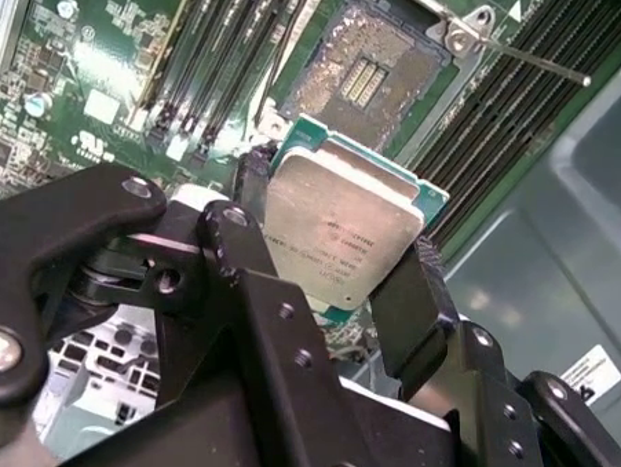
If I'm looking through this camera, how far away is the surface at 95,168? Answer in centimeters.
The depth is 10.5 centimeters.
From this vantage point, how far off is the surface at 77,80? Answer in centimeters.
The surface at 77,80 sits about 23.7 centimeters away.
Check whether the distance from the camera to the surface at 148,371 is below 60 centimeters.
Yes
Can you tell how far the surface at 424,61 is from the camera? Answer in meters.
Somewhere near 0.233 meters.
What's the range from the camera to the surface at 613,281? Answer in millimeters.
It's 192 millimeters away.
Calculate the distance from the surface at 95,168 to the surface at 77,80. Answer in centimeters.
Around 15.5 centimeters.
